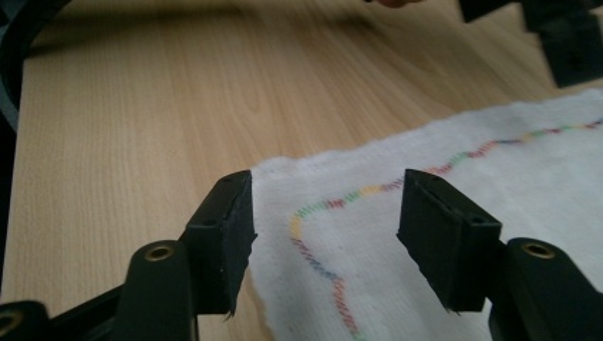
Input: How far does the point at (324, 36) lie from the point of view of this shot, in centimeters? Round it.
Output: The estimated depth of the point at (324, 36) from the camera is 23 centimeters.
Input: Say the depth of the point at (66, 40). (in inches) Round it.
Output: The camera is separated from the point at (66, 40) by 8 inches.
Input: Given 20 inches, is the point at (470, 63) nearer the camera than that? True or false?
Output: true
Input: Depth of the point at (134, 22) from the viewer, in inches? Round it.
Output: The depth of the point at (134, 22) is 9 inches.
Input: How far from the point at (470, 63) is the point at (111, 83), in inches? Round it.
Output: The Euclidean distance from the point at (111, 83) to the point at (470, 63) measures 10 inches.
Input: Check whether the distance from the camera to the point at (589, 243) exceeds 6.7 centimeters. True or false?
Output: true
